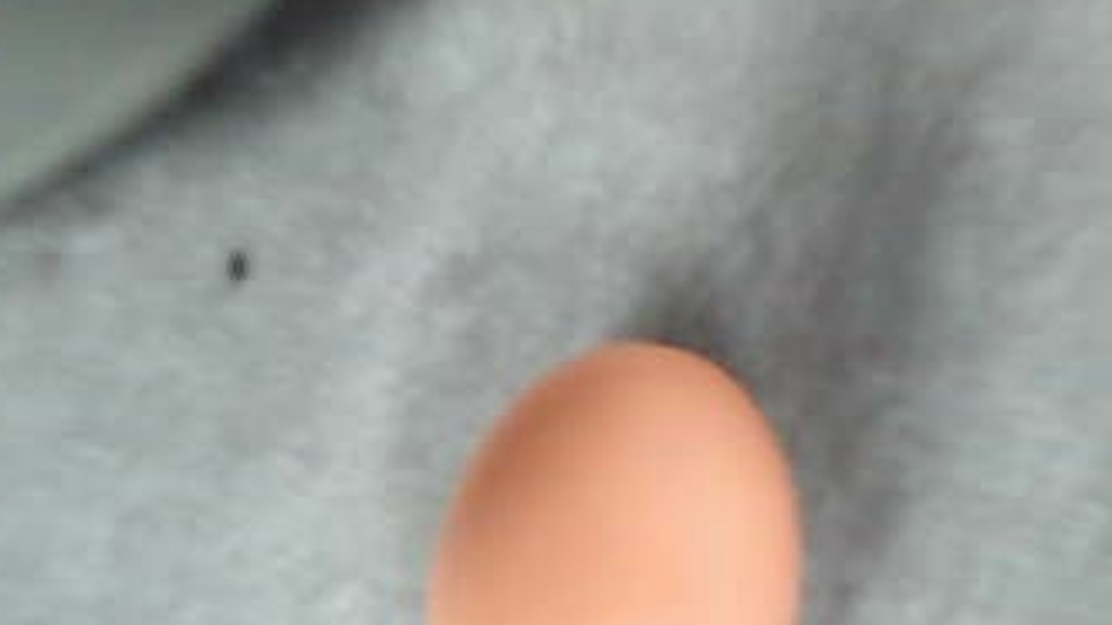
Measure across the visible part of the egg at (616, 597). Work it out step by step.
True span ≈ 4.3 cm
Endpoints: (430, 597), (799, 597)
Apparent span = 799 − 430 = 369 px
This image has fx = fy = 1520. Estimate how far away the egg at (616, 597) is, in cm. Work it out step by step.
Distance = focal length × true span / apparent span = 1520 × 4.3 / 369 = 17.7 cm
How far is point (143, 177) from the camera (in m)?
0.215
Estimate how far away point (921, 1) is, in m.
0.199
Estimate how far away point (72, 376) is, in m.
0.215
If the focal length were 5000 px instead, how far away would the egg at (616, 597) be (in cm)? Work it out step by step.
Distance = focal length × true span / apparent span = 5000 × 4.3 / 369 = 58.3 cm
